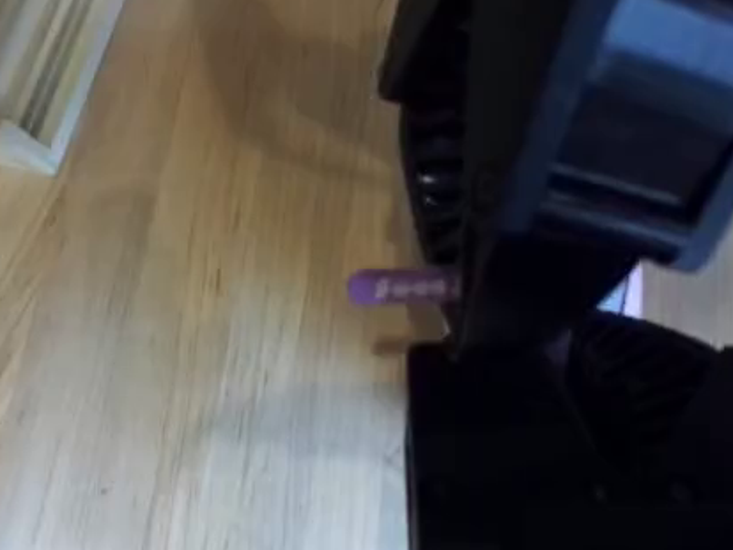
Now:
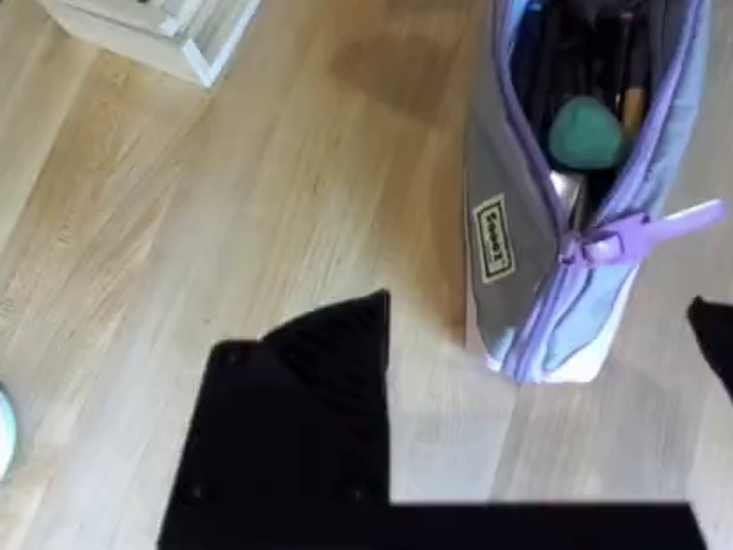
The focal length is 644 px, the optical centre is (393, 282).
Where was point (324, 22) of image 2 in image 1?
[193, 62]
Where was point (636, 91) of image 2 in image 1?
moved
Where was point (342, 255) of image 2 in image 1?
[270, 371]
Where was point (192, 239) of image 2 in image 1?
[64, 382]
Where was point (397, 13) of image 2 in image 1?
[285, 37]
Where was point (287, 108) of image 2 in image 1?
[164, 184]
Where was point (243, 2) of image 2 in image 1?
[81, 53]
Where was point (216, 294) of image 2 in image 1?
[109, 453]
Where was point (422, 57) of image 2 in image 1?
[326, 89]
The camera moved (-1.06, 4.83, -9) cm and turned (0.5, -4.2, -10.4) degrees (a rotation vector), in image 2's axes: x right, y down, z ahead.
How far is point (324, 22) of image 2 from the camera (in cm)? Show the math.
In image 1: (193, 62)
Lens distortion: small
With the camera's turn undone = (193, 62) rotated by (-0.5, 4.2, 10.4) degrees = (285, 44)
Disparity in x = 285 - 324 = -39 px
Pixels from centre = 285 - 393 = -108 px
Depth = (focal length · move right - pixels from centre · move ahead) / disparity = (644 · (-1.06) - (-108) · (-9)) / (-39) = (-682.64 - 972) / (-39) = -1654.64 / (-39) = 42.4 cm
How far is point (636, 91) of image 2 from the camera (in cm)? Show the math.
In image 1: it moved, so can't triangulate
Estimated depth ≈ 33.6 cm
